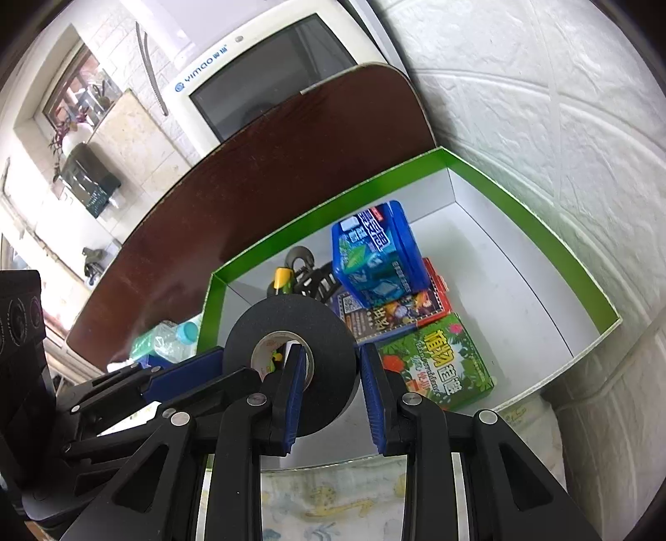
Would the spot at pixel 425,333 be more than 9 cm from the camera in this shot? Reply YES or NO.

YES

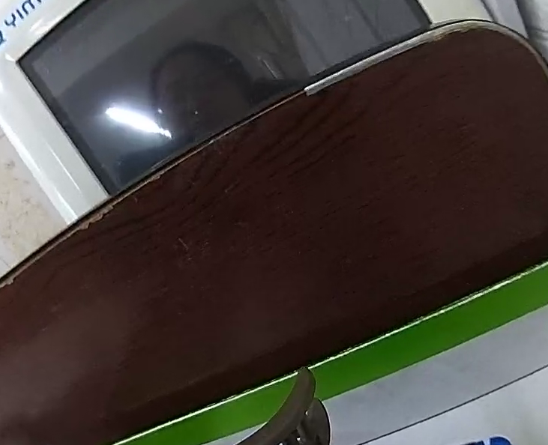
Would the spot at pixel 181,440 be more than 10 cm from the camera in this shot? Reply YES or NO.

YES

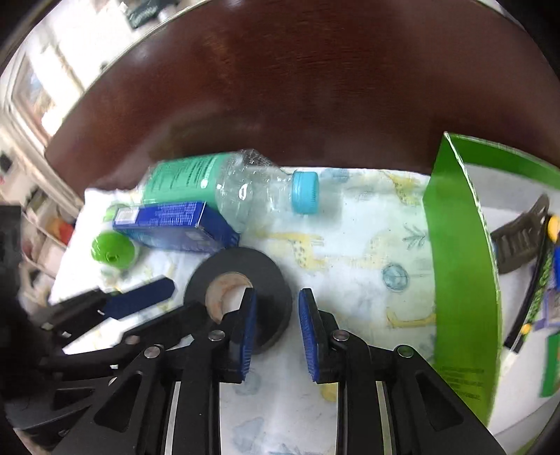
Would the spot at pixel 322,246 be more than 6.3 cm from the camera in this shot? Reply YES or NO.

YES

